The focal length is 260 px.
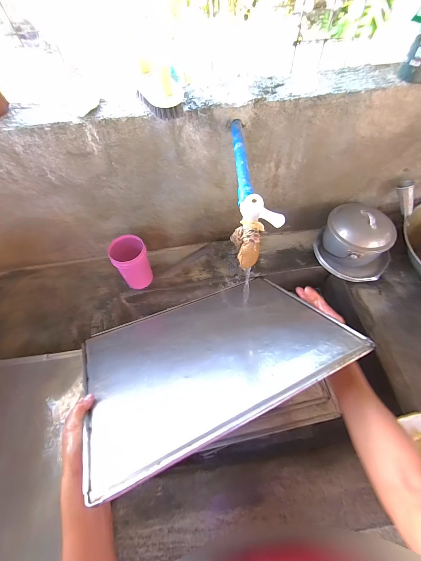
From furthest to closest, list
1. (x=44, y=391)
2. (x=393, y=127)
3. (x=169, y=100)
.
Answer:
1. (x=44, y=391)
2. (x=393, y=127)
3. (x=169, y=100)

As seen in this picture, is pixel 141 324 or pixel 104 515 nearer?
pixel 104 515

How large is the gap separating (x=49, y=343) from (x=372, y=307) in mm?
847

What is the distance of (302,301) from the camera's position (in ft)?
1.830

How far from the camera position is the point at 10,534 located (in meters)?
0.472

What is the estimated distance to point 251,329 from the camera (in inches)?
19.62

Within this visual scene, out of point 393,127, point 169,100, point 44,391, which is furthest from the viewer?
point 44,391

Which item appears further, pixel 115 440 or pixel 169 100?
pixel 169 100

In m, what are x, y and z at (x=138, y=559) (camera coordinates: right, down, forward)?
(-0.126, 0.491, 0.451)

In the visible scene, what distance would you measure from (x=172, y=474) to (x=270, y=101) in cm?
74.0

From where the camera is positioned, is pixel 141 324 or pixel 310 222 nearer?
pixel 141 324

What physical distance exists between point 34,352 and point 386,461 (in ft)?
2.499

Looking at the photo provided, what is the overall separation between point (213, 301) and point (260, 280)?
14.3 cm

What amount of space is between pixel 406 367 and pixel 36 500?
83.6cm

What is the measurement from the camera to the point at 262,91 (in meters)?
0.473

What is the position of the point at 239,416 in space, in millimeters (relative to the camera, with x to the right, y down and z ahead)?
(40, 184, 348)

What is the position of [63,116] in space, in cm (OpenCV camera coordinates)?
(-26.1, -29.0, 45.4)

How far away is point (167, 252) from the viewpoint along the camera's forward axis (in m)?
0.784

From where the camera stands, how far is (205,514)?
48.3 cm

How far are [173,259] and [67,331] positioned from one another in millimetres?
341

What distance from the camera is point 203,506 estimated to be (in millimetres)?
489

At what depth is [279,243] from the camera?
0.776 meters

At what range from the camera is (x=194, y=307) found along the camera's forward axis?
1.948ft
